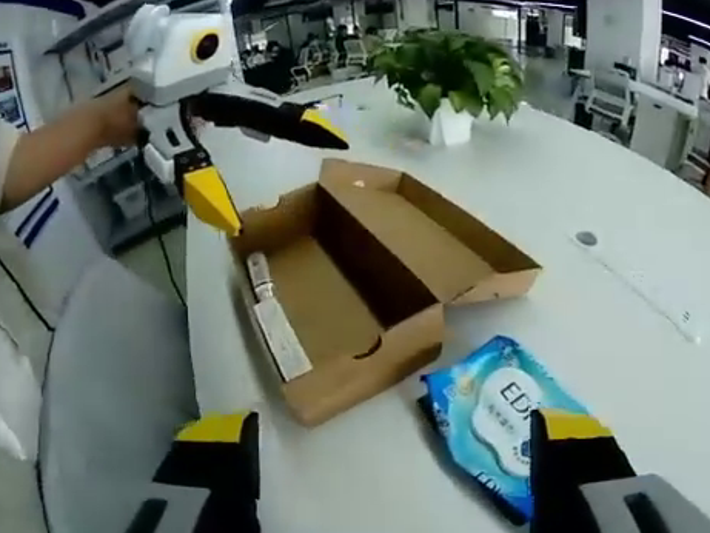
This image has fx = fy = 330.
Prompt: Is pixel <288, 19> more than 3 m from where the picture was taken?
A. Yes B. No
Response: A. Yes

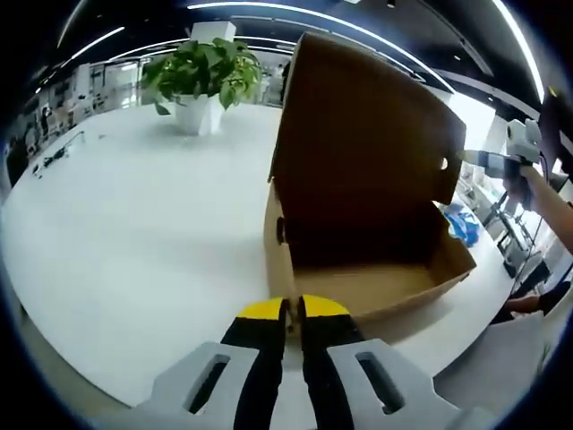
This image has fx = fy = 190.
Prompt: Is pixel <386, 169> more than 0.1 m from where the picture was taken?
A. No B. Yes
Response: B. Yes

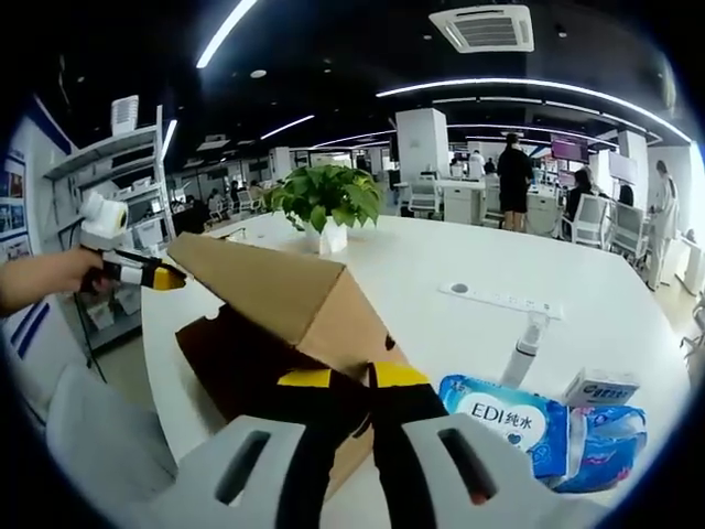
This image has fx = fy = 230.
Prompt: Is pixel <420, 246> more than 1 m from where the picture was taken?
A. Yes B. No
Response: B. No

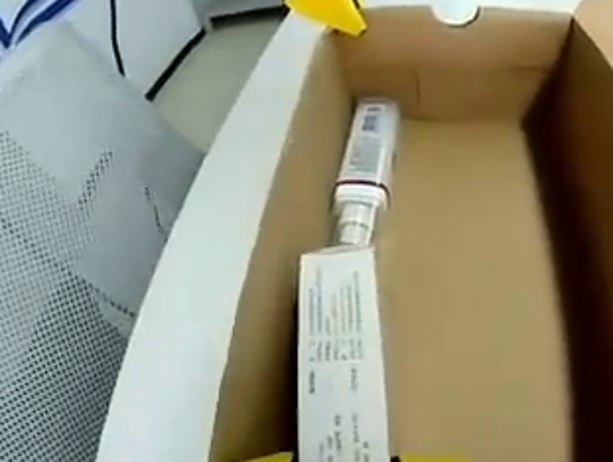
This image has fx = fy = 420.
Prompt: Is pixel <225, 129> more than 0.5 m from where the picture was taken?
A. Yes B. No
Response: B. No

